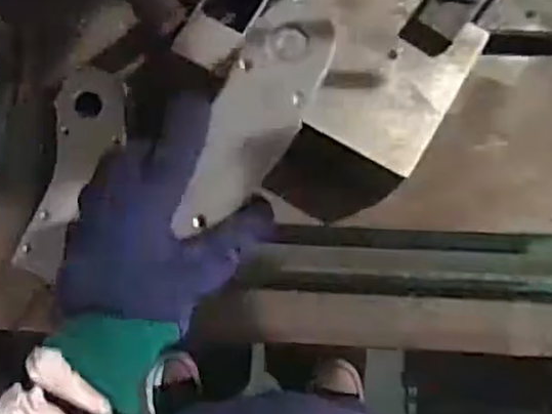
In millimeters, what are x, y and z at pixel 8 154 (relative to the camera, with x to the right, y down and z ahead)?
(-261, -52, 699)

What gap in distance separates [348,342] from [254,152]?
0.197m

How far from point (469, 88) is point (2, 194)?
0.432 m

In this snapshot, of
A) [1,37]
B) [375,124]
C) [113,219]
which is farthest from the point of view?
[1,37]

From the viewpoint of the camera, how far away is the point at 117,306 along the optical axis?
429 millimetres

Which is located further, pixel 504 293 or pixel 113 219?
pixel 504 293

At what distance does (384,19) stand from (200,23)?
0.126 metres

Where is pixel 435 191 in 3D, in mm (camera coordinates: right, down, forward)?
(117, -11, 573)

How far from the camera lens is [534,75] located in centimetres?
59.6

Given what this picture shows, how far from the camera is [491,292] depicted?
1.935 ft

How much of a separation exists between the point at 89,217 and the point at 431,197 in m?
0.264

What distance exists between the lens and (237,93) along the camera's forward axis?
461mm

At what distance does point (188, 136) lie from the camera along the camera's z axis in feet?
1.498

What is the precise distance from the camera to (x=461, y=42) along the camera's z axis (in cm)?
52.3

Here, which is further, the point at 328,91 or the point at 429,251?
the point at 429,251

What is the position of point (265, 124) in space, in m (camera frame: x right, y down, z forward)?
(-0.007, -0.050, 0.457)

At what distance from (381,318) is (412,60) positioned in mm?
200

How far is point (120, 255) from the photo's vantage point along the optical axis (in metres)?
0.437

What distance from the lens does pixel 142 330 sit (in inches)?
16.83

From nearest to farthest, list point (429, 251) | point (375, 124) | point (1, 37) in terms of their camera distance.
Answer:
1. point (375, 124)
2. point (429, 251)
3. point (1, 37)

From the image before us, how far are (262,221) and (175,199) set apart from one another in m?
0.055

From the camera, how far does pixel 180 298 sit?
17.12 inches

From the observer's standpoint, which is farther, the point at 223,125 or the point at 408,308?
the point at 408,308
